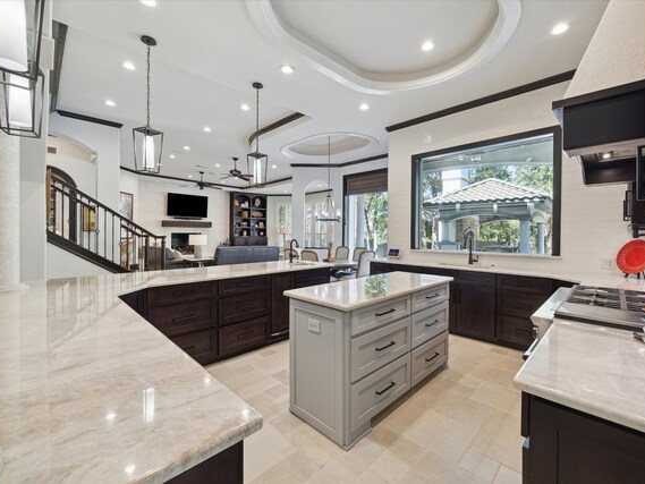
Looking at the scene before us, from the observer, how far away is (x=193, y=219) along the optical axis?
35.9ft

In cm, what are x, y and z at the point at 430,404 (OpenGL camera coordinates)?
(85, -127, -225)

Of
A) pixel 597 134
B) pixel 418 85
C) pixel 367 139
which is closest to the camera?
pixel 597 134

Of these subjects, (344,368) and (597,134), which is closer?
(597,134)

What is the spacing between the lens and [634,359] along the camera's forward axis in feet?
2.93

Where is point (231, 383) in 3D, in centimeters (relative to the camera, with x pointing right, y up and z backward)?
(-79, -125, -261)

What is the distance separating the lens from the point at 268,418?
2091 mm

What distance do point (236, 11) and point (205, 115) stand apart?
281 cm

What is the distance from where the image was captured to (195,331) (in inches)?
111

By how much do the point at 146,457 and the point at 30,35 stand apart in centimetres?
337

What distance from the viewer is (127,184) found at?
864 centimetres

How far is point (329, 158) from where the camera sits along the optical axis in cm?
719

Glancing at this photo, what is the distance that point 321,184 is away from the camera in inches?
314

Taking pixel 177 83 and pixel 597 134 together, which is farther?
pixel 177 83

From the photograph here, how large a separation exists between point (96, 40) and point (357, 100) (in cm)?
290

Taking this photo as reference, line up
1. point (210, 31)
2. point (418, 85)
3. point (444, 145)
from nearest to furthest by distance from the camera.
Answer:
1. point (210, 31)
2. point (418, 85)
3. point (444, 145)

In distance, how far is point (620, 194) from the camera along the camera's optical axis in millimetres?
2760

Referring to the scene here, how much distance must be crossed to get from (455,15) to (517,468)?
3392 mm

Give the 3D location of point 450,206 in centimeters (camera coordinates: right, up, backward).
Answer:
(202, 55, -446)

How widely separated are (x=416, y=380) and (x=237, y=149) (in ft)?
20.6

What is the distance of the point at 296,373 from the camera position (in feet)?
6.91

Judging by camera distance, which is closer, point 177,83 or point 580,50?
point 580,50

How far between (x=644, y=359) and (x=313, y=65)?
10.9ft
